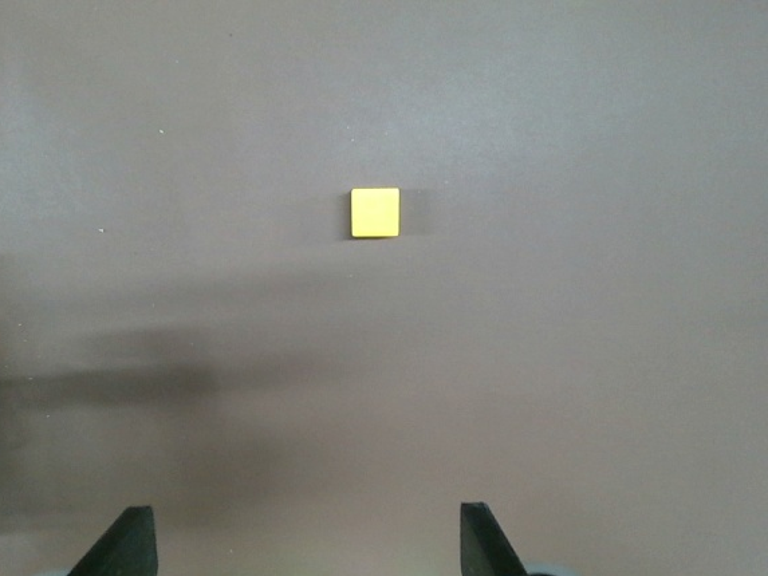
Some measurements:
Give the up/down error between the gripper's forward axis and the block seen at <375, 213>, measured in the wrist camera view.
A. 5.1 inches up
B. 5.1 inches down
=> A.
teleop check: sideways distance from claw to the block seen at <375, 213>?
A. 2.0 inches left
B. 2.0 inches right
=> B.
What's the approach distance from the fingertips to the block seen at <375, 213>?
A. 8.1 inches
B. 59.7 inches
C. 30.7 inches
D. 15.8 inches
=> D.
